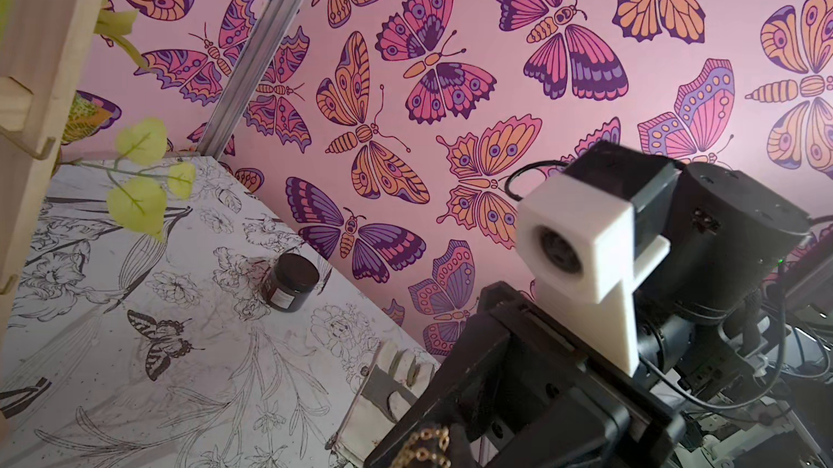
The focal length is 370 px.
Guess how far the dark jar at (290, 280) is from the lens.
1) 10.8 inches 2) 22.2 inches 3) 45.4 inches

2

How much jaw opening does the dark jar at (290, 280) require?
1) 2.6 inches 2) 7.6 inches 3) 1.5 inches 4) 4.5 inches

1

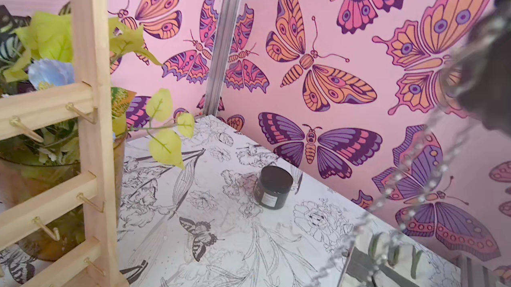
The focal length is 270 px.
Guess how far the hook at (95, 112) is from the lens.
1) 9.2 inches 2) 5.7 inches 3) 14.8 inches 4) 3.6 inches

1

